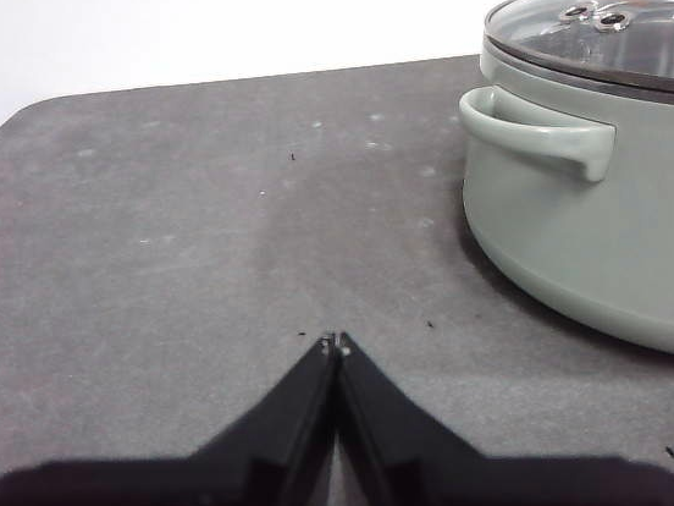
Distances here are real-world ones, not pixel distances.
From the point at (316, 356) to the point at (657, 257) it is 0.182 meters.
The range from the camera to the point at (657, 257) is 0.234 meters.
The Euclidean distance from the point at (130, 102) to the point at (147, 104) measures 0.031 meters.
